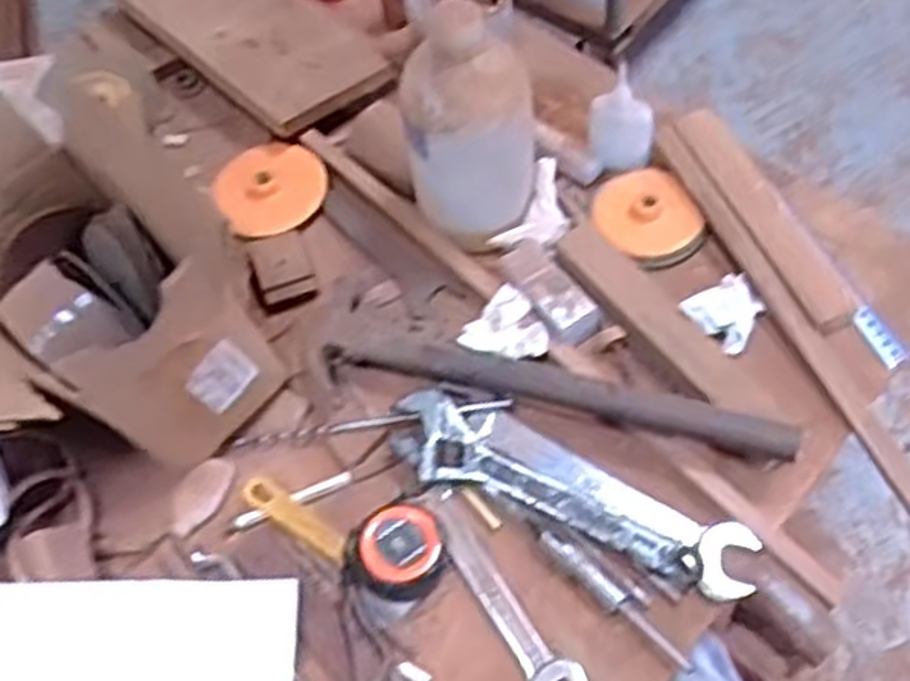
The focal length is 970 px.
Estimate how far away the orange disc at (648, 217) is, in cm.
82.0
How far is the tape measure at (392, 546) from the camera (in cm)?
64.3
